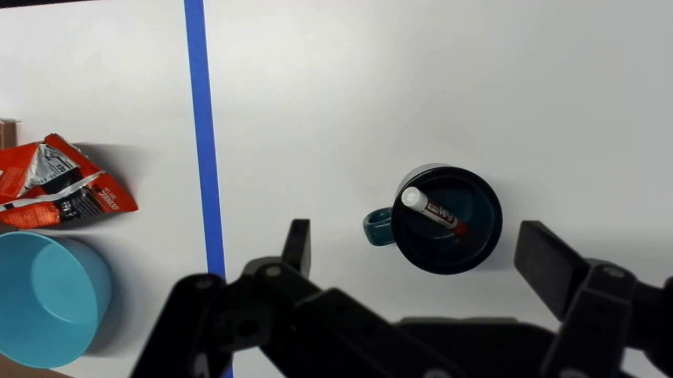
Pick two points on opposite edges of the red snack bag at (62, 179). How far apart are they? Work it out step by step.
Physical size: about 10.3 cm
Opposite edges: (55, 134), (69, 219)
Size in pixels = sqrt((69 - 55)^2 + (219 - 134)^2) = 86 px
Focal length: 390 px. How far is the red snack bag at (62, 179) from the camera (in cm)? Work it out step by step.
Depth = focal length * physical size / size in pixels = 390 * 10.3 / 86 = 46.7 cm
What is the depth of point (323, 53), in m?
0.441
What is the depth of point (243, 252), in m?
0.496
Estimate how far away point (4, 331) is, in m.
0.509
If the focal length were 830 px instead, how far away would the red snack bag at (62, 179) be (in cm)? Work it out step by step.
Depth = focal length * physical size / size in pixels = 830 * 10.3 / 86 = 99.4 cm
